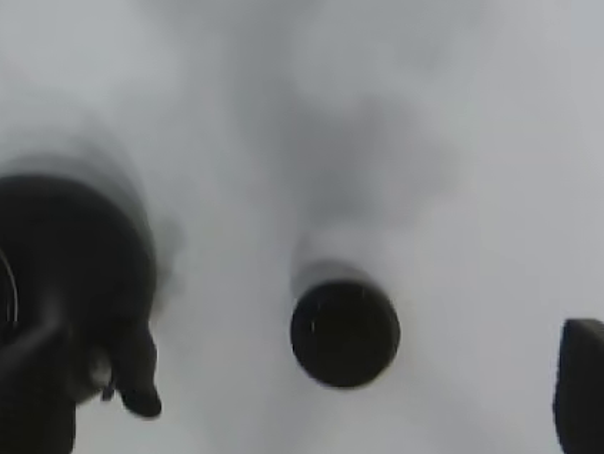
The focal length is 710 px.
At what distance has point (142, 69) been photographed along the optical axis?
0.319m

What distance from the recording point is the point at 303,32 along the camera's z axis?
0.972 feet

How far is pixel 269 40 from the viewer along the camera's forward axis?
301 millimetres

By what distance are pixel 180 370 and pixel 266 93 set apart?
0.428 ft

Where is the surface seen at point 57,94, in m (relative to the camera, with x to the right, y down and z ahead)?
(-0.115, -0.062, 0.333)

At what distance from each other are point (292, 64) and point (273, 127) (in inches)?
1.09

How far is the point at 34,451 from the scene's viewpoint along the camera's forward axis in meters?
0.081

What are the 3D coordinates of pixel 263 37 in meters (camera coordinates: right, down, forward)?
(-0.017, -0.081, 0.301)

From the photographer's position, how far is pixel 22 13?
0.336m

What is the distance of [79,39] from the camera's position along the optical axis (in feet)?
1.074

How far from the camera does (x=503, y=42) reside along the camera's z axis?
27.4cm

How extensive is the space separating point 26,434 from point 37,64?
0.936ft

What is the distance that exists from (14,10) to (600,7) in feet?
0.851

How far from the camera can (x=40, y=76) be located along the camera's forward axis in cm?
33.5

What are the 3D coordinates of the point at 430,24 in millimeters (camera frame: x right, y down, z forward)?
(51, -81, 281)

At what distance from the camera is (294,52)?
0.978 ft
